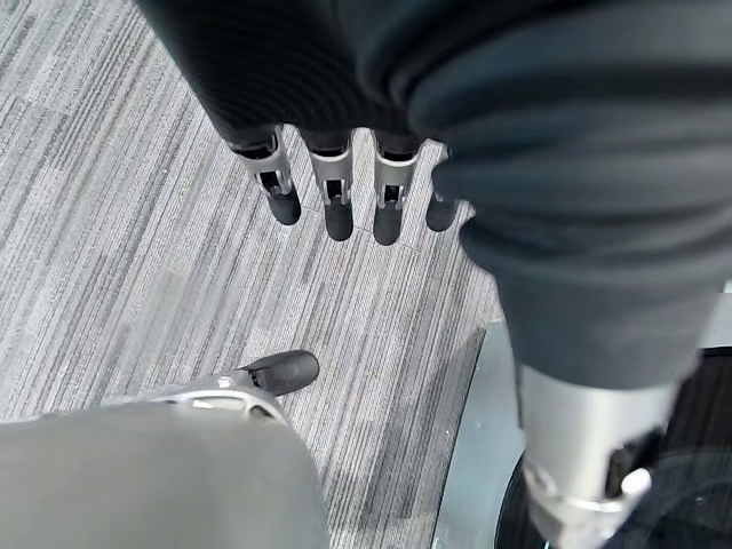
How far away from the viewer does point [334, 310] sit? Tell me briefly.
It's 57.5 cm away.
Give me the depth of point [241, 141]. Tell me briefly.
Roughly 11.0 cm.
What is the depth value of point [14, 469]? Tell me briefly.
Somewhere near 11.5 cm.
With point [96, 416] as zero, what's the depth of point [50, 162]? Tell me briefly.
By about 33.3 cm.
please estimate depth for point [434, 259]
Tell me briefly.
Point [434, 259] sits about 62.3 cm away.
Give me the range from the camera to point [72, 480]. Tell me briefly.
About 12.2 cm from the camera.
